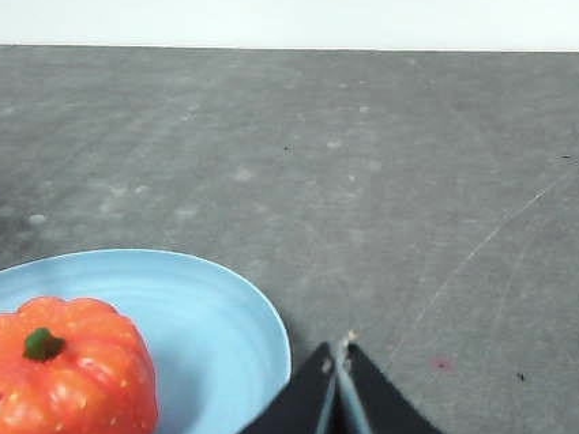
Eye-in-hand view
Depth of the plate at <218, 323> from the viewer? No need to be exact. It's about 32 centimetres away.
Which object has the greater depth, the pumpkin at <40, 392> or the surface at <2, 71>? The surface at <2, 71> lies farther out.
The surface at <168, 68> and the surface at <157, 285>: which is further from the camera? Probably the surface at <168, 68>.
